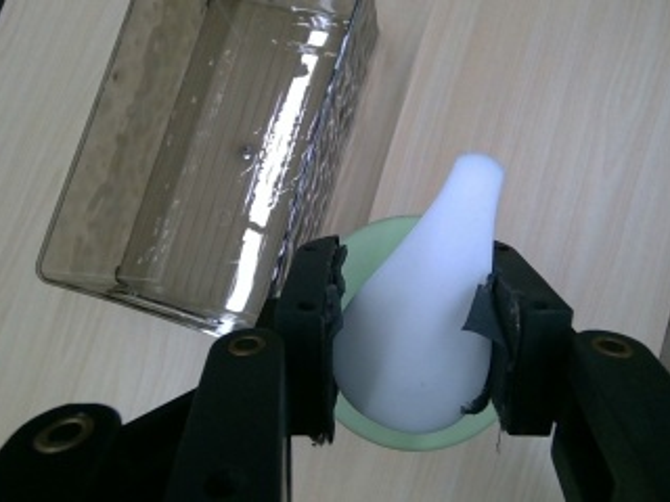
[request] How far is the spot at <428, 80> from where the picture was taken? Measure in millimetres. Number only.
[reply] 348
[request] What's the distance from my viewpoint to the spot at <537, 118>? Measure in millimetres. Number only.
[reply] 330
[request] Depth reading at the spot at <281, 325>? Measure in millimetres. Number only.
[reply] 78
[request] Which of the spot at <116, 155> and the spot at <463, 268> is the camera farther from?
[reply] spot at <116, 155>
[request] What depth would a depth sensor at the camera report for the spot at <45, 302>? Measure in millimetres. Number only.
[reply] 383
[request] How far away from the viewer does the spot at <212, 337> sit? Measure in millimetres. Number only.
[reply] 355
